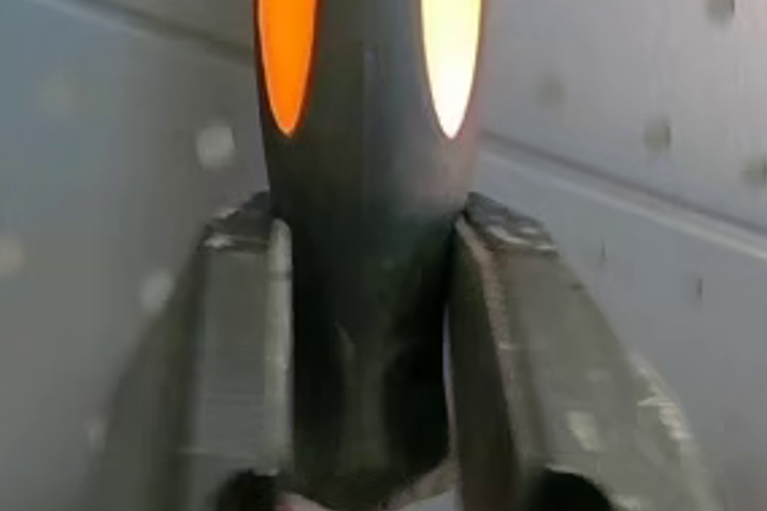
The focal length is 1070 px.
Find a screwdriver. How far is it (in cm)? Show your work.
Pixel: (365, 87)
Opposite edges: (257, 97), (473, 97)
Size in the image = 473 - 257 = 216 px
Real size ≈ 2.3 cm
Distance from the camera = focal length × real size / size in the image = 1070 × 2.3 / 216 = 11.4 cm
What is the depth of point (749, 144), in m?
0.19
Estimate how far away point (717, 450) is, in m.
0.22
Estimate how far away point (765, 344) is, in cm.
21.1
